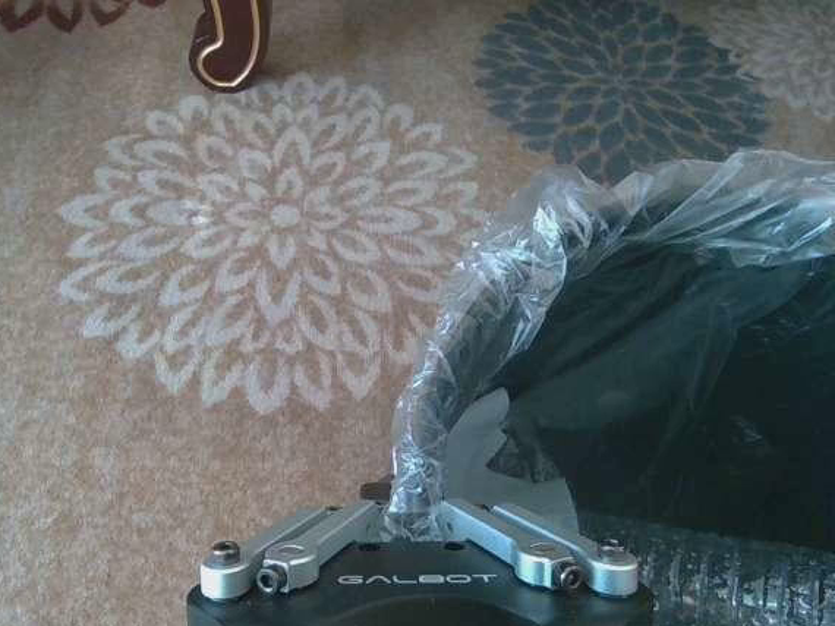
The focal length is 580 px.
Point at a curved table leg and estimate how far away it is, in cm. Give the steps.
Pixel: (230, 32)
Opposite edges: (193, 42), (266, 47)
Span in the image = √((266 − 193)² + (47 − 42)²) = 73 px
Actual span ≈ 8.3 cm
Depth = focal length × actual span ÷ span in the image = 580 × 8.3 ÷ 73 = 65.9 cm
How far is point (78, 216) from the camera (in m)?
0.59
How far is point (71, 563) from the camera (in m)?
0.44
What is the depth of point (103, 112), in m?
0.66
